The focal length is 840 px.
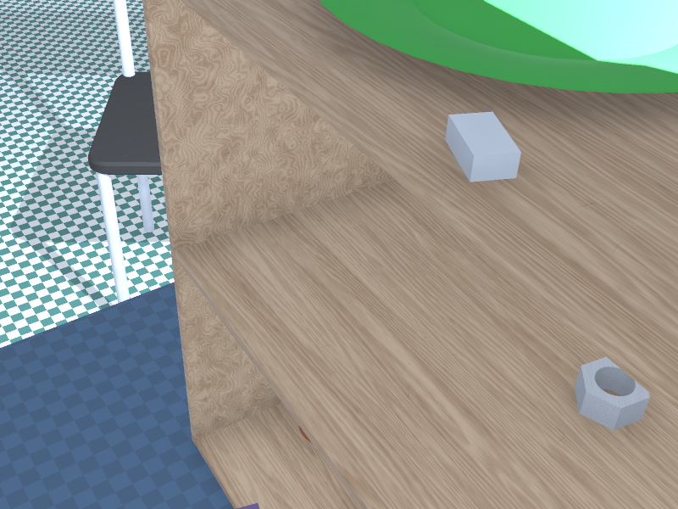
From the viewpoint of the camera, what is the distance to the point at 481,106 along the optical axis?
14.44 inches

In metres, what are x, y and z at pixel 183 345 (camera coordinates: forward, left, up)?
(0.703, 0.131, -0.077)

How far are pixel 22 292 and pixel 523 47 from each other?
1.88m

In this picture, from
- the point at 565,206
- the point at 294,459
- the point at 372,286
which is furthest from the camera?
the point at 294,459

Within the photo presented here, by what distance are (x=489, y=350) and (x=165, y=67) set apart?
286mm

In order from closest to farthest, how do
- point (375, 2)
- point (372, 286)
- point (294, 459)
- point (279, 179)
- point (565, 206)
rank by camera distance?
point (565, 206) < point (375, 2) < point (372, 286) < point (279, 179) < point (294, 459)

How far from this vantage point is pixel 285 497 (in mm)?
730

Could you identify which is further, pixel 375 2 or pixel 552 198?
pixel 375 2

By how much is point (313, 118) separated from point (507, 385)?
249 millimetres

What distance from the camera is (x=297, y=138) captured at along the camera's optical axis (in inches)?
25.34

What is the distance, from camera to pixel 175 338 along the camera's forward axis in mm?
892

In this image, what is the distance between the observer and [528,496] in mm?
473

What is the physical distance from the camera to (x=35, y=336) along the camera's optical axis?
0.89 m

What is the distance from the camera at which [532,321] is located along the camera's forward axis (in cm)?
59.0

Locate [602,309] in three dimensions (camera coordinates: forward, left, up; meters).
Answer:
(0.263, -0.083, -0.017)

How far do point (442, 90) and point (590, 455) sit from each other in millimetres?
250

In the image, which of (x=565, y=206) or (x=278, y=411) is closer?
(x=565, y=206)

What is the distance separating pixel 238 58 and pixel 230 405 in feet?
1.12

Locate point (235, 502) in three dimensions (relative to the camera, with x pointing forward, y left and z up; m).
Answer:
(0.724, 0.090, -0.215)

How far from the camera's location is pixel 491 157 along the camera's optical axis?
31.3cm

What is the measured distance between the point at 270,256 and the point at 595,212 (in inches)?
14.27

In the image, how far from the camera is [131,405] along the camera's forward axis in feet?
2.68
